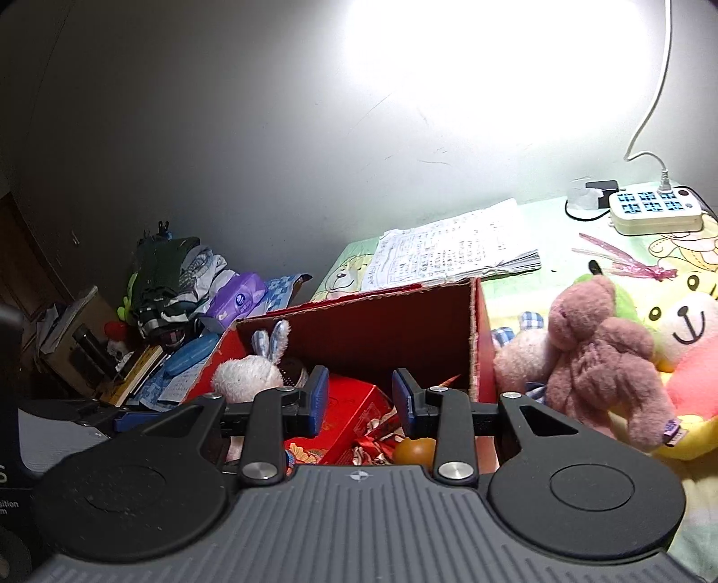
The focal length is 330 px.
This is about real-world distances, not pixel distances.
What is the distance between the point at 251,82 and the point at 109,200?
0.827 meters

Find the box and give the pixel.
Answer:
[483, 350]

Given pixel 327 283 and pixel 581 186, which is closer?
pixel 581 186

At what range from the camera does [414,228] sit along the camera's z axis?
67.2cm

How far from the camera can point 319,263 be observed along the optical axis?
0.857 m

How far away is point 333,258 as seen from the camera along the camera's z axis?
834 mm

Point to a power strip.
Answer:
(655, 215)

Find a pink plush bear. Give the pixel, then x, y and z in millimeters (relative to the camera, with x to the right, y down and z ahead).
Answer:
(597, 354), at (176, 47, 202)

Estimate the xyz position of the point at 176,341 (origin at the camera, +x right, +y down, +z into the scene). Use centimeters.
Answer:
(-46.8, 12.4, 75.0)

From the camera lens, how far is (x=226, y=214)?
0.848 meters

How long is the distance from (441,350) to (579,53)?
0.560 metres

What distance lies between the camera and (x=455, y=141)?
56.6cm

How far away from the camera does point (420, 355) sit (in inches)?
13.22

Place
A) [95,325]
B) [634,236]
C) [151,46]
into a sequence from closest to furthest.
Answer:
1. [634,236]
2. [151,46]
3. [95,325]

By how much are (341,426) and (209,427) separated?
0.848 ft

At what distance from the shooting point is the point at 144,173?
846 mm

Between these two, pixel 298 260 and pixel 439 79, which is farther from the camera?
pixel 298 260

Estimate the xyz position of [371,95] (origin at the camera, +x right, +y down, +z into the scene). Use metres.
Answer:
(0.018, -0.373, 0.556)

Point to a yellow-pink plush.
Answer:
[691,372]

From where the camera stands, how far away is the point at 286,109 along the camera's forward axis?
619mm

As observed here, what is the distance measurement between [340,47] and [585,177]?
1.730 ft
